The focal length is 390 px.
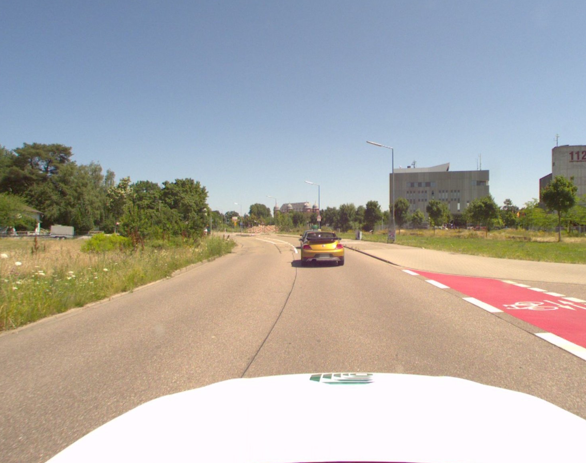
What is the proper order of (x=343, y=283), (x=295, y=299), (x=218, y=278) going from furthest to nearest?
1. (x=218, y=278)
2. (x=343, y=283)
3. (x=295, y=299)

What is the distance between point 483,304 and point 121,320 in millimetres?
6774

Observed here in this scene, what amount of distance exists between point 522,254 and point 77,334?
18.7 m

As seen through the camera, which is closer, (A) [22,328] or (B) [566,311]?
(B) [566,311]

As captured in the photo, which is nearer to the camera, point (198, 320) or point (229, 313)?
point (198, 320)

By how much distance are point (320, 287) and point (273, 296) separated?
5.35ft

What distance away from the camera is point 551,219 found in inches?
2608

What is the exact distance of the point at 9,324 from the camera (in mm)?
6951

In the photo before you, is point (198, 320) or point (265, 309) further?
point (265, 309)

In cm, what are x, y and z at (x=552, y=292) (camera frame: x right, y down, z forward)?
(594, 137, 823)

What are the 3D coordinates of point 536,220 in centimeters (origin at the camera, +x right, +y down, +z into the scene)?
(4544, -209, 6752)

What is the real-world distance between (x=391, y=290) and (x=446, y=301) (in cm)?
197

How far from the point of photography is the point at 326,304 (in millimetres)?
8040

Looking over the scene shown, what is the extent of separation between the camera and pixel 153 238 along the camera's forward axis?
23727 millimetres

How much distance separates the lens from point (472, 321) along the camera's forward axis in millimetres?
5958

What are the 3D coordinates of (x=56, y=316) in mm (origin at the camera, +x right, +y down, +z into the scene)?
(-4339, 1554, 7838)

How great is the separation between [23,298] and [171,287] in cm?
402

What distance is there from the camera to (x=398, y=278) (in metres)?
11.6

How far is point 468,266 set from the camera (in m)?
14.0

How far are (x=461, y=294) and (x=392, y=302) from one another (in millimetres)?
2006

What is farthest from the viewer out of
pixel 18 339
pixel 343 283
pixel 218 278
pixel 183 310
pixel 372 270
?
pixel 372 270

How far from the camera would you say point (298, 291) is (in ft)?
32.5

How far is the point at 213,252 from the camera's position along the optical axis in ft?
73.3
